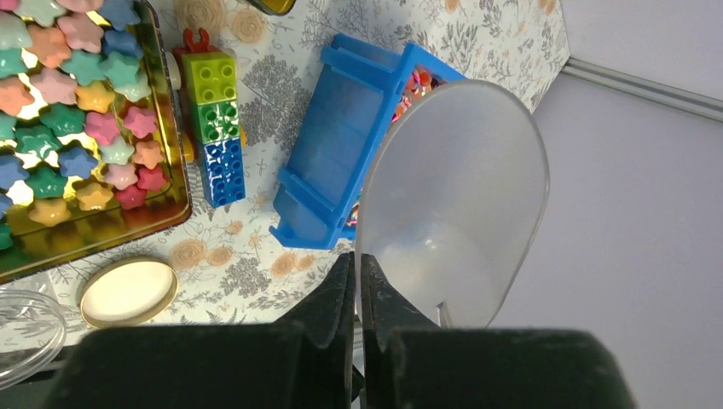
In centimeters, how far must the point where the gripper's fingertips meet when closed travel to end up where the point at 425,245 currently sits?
4.6

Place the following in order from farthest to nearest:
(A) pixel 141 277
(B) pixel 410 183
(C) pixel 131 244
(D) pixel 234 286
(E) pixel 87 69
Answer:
(D) pixel 234 286
(A) pixel 141 277
(C) pixel 131 244
(E) pixel 87 69
(B) pixel 410 183

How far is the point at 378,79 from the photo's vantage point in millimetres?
320

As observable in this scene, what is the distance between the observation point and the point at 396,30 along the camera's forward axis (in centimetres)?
42.7

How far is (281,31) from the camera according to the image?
33.4 centimetres

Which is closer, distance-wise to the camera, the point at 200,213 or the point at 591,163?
the point at 200,213

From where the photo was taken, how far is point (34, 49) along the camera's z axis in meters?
0.217

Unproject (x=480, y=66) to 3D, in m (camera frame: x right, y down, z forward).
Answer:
(0.188, -0.229, 0.586)

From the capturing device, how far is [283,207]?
0.422 meters

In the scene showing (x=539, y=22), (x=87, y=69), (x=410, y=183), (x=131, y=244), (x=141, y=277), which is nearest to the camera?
(x=410, y=183)

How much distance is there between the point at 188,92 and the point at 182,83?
0.013 m

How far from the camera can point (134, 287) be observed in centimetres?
36.6

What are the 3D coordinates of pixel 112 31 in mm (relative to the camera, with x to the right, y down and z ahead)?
(-165, -116, 238)

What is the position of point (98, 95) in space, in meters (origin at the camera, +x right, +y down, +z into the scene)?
(-0.183, -0.079, 0.251)

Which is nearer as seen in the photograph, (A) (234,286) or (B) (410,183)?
(B) (410,183)

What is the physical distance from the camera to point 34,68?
224 millimetres

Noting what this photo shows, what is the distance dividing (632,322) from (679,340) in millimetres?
71

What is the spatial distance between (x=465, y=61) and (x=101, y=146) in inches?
19.06

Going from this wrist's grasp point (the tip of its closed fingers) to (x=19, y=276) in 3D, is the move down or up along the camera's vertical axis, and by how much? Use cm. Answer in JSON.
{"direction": "down", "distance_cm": 2.7}

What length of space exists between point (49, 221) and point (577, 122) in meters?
0.916

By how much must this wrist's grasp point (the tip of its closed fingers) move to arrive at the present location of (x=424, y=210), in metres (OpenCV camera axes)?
(0.031, -0.018, 0.026)

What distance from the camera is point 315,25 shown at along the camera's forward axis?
1.161ft

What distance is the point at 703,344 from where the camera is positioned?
63.9cm

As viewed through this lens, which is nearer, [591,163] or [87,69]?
[87,69]

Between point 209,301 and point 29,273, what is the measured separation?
0.220 metres

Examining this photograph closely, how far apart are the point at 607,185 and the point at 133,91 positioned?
2.754 feet

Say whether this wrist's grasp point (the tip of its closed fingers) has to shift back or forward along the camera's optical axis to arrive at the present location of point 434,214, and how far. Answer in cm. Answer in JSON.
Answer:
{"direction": "forward", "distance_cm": 3.0}
